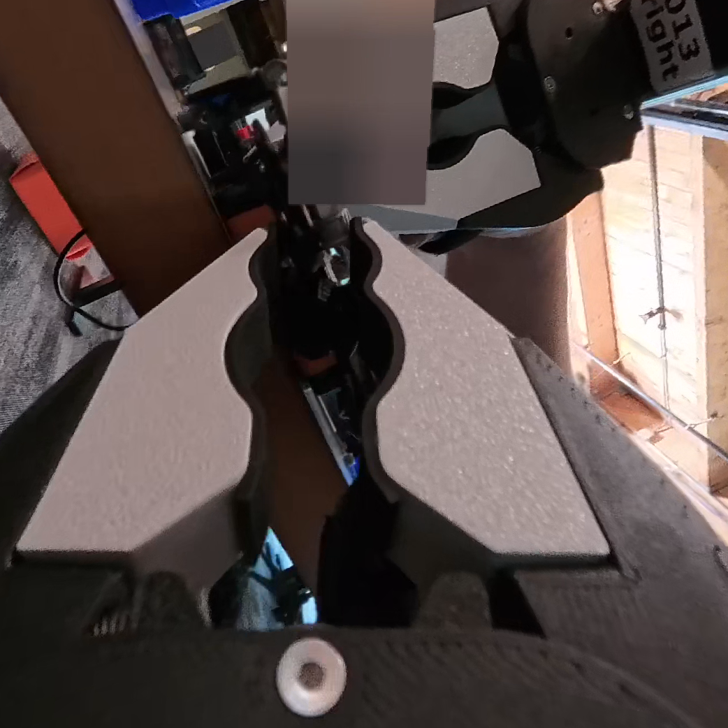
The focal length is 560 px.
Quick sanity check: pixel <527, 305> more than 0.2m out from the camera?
Yep
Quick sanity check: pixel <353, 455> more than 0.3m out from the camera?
Nope
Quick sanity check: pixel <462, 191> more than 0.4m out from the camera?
Nope
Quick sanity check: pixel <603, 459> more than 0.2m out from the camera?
Nope
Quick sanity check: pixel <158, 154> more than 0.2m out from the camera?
Nope
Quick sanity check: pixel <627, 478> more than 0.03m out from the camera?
Yep
